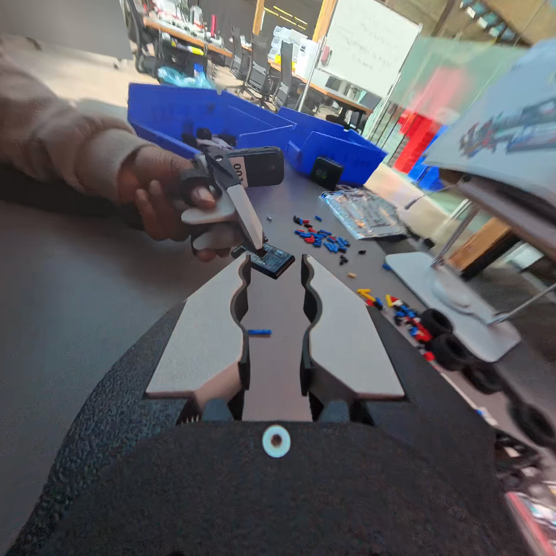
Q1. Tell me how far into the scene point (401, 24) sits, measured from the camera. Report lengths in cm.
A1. Relative to the camera, point (401, 24) sits at a depth of 227.6 cm.

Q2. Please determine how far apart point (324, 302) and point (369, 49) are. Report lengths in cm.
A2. The actual distance between point (324, 302) and point (369, 49) is close to 338.0 cm.

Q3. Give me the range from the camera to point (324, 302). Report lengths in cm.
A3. In this image, the depth of point (324, 302) is roughly 9.5 cm.

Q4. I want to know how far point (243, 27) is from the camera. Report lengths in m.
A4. In camera coordinates, point (243, 27) has a depth of 4.714 m.

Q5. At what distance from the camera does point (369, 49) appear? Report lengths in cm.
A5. The range from the camera to point (369, 49) is 236.6 cm.

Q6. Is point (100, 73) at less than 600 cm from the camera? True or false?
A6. true

